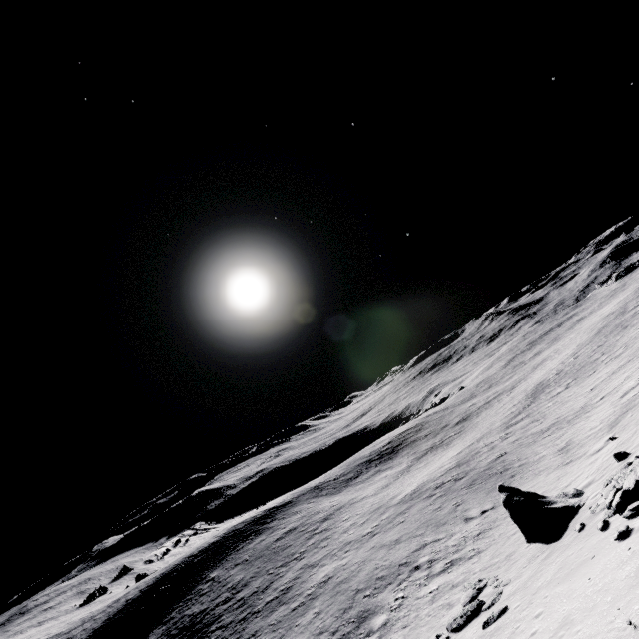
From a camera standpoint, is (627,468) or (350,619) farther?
(350,619)

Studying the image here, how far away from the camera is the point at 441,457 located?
42000mm

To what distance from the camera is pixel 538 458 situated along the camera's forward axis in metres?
23.3

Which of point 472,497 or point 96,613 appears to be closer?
point 472,497

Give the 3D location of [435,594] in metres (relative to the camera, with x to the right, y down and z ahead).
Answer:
(5.87, 13.88, 16.12)

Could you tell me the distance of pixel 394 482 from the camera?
4281 centimetres

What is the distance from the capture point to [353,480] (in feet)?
188

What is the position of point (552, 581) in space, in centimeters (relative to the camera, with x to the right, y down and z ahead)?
(710, 799, 973)

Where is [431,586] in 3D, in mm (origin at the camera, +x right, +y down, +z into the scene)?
(6037, 14355, 17172)

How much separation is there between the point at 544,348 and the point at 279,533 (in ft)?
233

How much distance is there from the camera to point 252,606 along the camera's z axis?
100ft

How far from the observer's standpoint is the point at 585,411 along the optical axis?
2600 centimetres

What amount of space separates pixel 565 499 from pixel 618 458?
123 inches

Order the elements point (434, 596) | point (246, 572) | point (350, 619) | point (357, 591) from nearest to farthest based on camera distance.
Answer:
point (434, 596) → point (350, 619) → point (357, 591) → point (246, 572)

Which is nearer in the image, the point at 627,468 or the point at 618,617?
the point at 618,617

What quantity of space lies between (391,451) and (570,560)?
5639 centimetres

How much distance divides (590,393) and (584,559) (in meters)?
25.8

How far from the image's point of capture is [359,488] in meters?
50.6

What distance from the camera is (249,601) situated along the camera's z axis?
1258 inches

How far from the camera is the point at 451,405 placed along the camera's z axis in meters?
76.9

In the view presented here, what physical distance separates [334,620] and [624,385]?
27.3 m

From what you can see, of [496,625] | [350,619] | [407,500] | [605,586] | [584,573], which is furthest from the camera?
[407,500]

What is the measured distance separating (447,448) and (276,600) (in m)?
28.9
